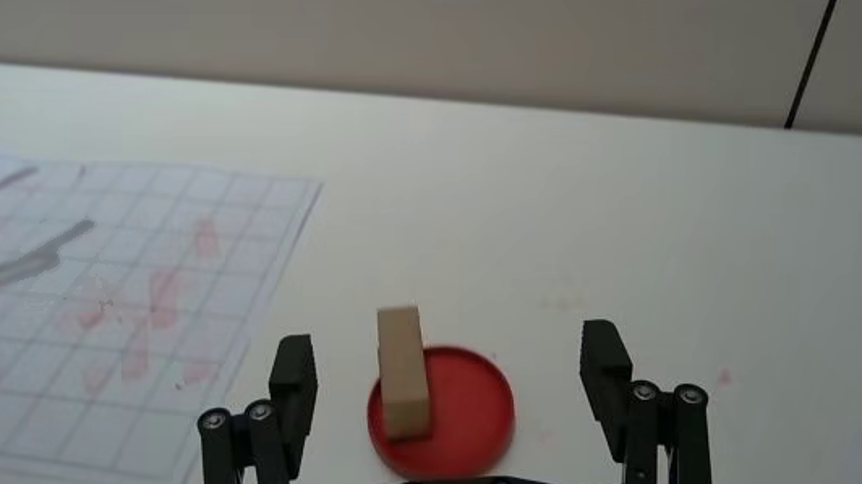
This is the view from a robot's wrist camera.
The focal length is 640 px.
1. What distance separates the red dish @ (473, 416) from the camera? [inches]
approximately 10.9 inches
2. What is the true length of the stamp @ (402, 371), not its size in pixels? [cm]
approximately 5.4 centimetres
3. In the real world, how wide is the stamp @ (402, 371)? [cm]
approximately 1.8 centimetres
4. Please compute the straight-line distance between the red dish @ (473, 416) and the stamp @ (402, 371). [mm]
approximately 42 millimetres
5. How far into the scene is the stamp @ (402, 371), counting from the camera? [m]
approximately 0.260 metres
